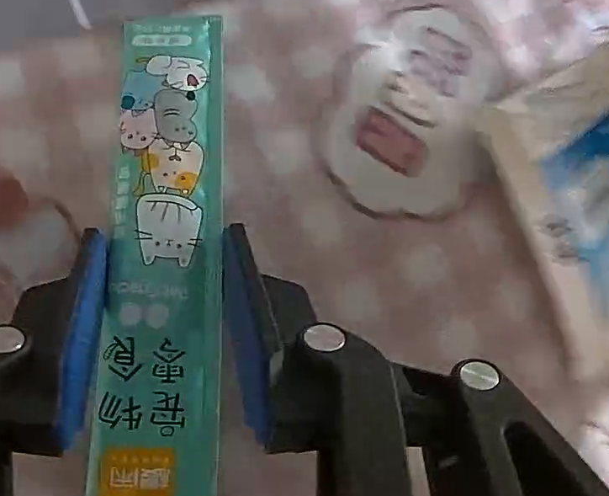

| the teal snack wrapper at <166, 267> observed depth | 0.11 meters |
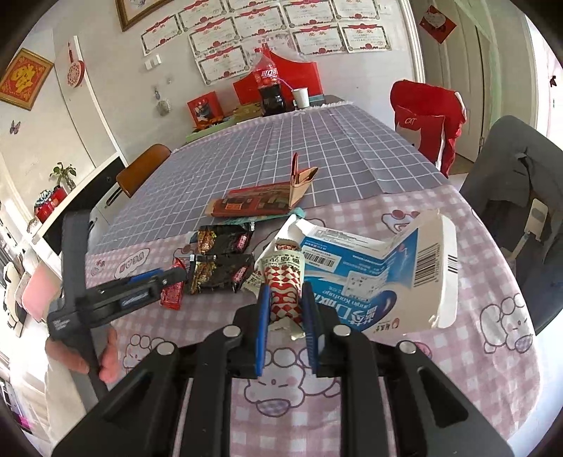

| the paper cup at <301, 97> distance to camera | 0.80 meters |
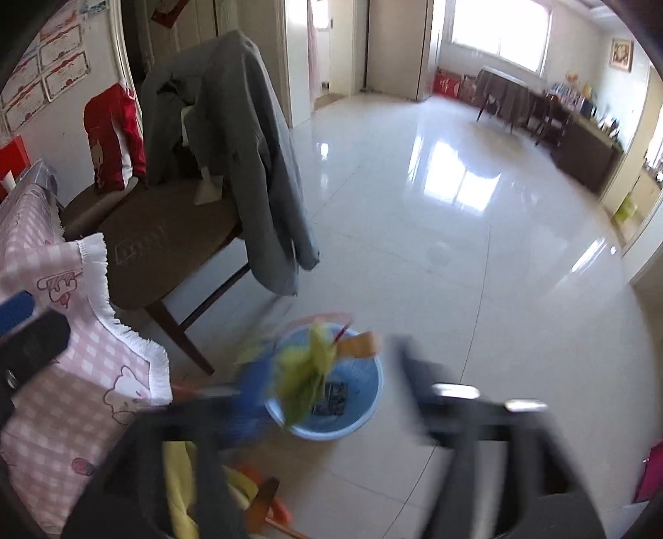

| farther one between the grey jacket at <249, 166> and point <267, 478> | Point <267, 478> |
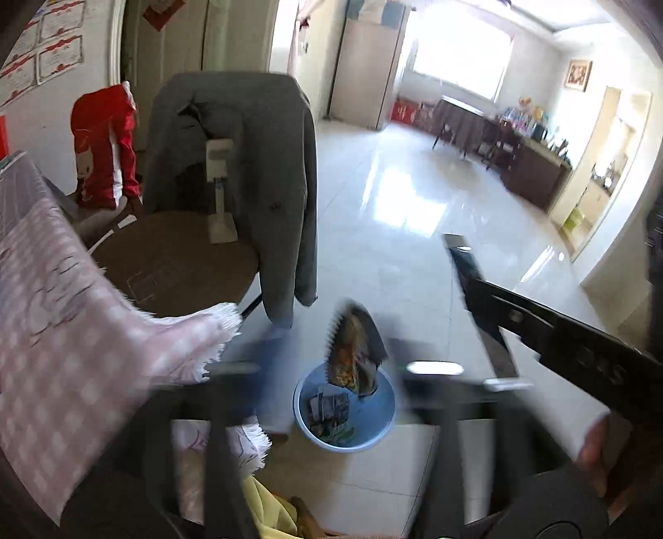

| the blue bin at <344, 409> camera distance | 0.67 meters |
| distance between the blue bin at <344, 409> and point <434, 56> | 4.45 meters |
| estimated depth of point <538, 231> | 1.95 meters |
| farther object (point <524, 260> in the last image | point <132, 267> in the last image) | Point <524, 260> in the last image |
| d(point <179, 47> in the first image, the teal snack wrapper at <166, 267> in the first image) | 0.06 meters |
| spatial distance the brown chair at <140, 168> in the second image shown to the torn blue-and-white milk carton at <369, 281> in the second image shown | 1.00 meters |
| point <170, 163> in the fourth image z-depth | 0.57 meters |
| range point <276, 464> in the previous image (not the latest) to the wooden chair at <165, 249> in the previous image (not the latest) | 0.62 meters |
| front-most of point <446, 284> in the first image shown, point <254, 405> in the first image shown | Point <254, 405> in the first image shown |
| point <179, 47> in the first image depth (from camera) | 0.13 meters |
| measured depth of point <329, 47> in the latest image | 2.15 meters |
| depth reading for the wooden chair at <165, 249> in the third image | 0.46 meters |
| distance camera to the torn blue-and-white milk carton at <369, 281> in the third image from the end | 0.19 meters |
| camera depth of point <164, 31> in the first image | 0.13 meters |
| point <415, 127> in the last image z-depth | 3.48 meters |
